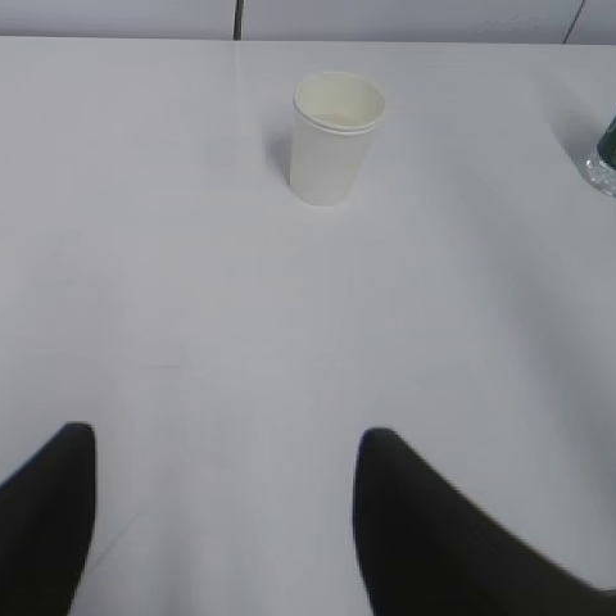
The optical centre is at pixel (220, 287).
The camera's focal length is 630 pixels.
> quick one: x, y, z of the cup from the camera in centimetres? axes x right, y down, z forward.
(9.4, -14.4, 50.2)
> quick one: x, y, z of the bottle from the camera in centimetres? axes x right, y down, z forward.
(32.4, -10.5, 53.0)
